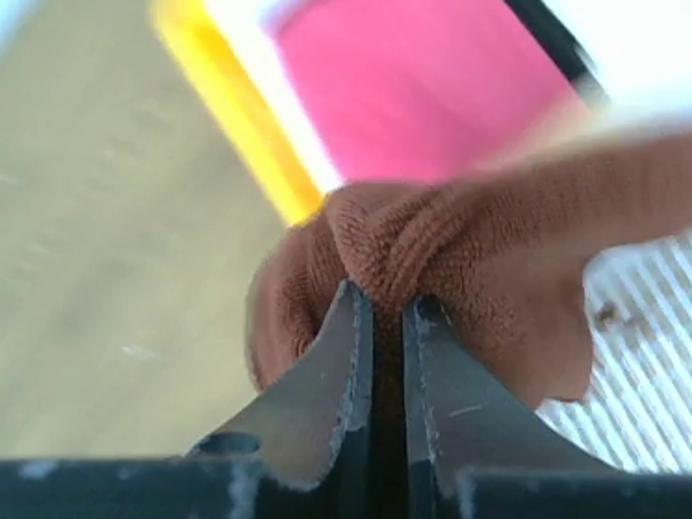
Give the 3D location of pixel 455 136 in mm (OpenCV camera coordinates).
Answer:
(57, -65, 378)

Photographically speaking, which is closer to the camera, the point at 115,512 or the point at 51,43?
the point at 115,512

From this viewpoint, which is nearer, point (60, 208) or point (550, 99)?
point (550, 99)

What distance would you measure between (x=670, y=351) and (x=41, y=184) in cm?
50.5

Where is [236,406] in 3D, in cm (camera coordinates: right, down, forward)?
(-7.6, 10.1, 50.0)

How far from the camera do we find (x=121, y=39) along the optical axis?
1.936ft

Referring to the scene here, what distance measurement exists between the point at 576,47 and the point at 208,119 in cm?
28.0

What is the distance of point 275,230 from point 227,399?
122 mm

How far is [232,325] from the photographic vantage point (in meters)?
0.508

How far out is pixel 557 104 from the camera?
35.8 centimetres

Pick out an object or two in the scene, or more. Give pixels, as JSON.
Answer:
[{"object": "reddish-brown towel", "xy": [503, 247]}]

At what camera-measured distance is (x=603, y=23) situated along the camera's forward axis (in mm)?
353

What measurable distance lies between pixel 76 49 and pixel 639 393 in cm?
51.0

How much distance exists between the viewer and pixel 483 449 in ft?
0.245

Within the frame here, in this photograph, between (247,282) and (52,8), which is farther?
(52,8)

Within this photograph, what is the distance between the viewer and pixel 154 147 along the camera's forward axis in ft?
1.838

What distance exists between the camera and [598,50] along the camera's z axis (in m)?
0.353

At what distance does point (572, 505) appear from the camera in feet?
0.103
